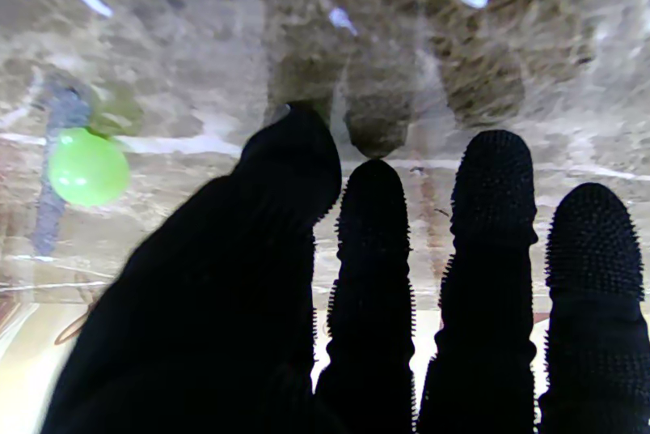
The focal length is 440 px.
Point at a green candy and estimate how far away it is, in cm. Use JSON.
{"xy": [89, 170], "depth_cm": 11.5}
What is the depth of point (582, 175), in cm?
13.3
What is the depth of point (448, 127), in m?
0.113
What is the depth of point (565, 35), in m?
0.084
